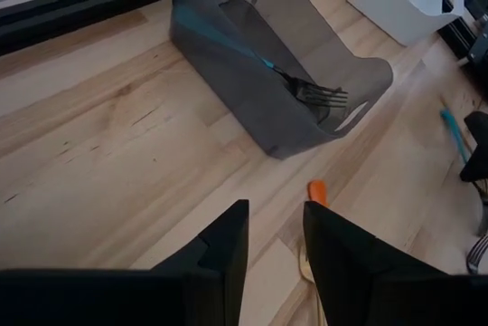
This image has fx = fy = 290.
The camera is separated from the fork at pixel (478, 250) by 39.3 cm.
Seen from the wrist camera, the fork at pixel (478, 250) sits off the gripper axis vertically, at 18.7 cm down.
The TCP must translate sideways to align with the fork at pixel (478, 250), by 29.4 cm right.
